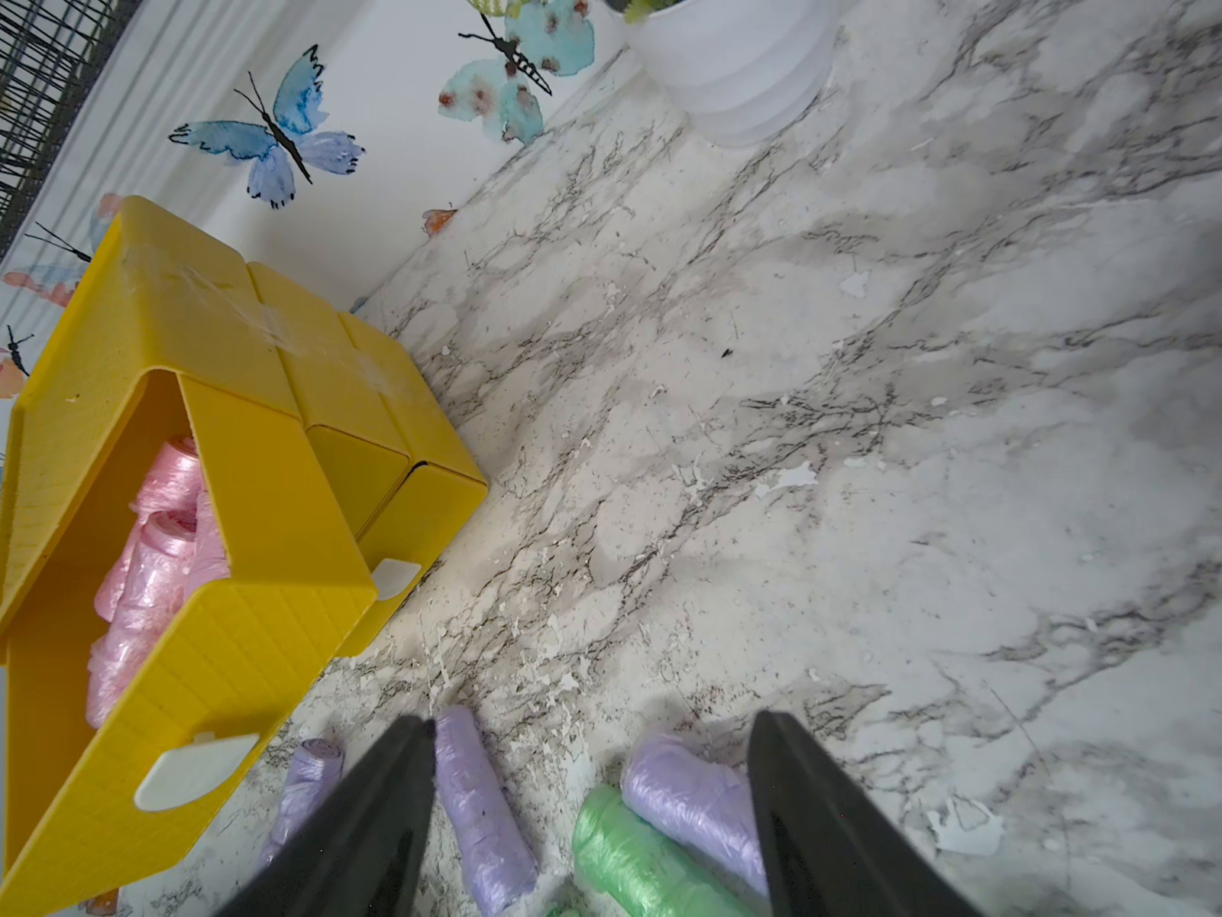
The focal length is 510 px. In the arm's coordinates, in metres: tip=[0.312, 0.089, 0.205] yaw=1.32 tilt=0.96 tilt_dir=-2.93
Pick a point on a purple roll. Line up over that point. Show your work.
Purple roll: at (689, 794)
Spot straight below the gripper: (801, 697)
Gap right in the image ≈ -0.050 m
Gap up in the image ≈ -0.040 m
Image right, in the arm's axes = (cos(yaw), sin(yaw)) = (cos(1.32), sin(1.32)) = (0.248, 0.969)
Image up, in the arm's axes = (-sin(yaw), cos(yaw)) = (-0.969, 0.248)
Move = gap right × image right + gap up × image up = -0.050 × (0.248, 0.969) + (-0.040) × (-0.969, 0.248) = (0.026, -0.058) m
Goal = tip + move = (0.312, 0.089) + (0.026, -0.058) = (0.338, 0.031) m
Length of the move = √(0.026² + (-0.058)²) = 0.064 m
Lined up already (within 0.02 m)? 0.064 ≥ 0.02, so no
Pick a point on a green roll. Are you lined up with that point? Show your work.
Green roll: at (632, 861)
Spot straight below the gripper: (801, 697)
Gap right in the image ≈ -0.081 m
Gap up in the image ≈ -0.070 m
Image right, in the arm's axes = (cos(yaw), sin(yaw)) = (cos(1.32), sin(1.32)) = (0.248, 0.969)
Image up, in the arm's axes = (-sin(yaw), cos(yaw)) = (-0.969, 0.248)
Move = gap right × image right + gap up × image up = -0.081 × (0.248, 0.969) + (-0.070) × (-0.969, 0.248) = (0.048, -0.096) m
Goal = tip + move = (0.312, 0.089) + (0.048, -0.096) = (0.360, -0.007) m
Length of the move = √(0.048² + (-0.096)²) = 0.107 m
Lined up (within 0.02 m)? 0.107 ≥ 0.02, so no
